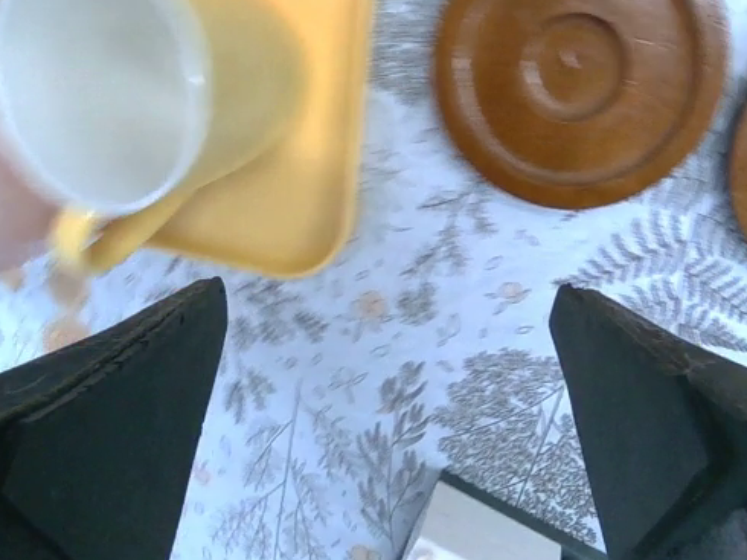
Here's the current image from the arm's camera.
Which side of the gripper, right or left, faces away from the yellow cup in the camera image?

Right

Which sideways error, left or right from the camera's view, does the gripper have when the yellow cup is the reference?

Right

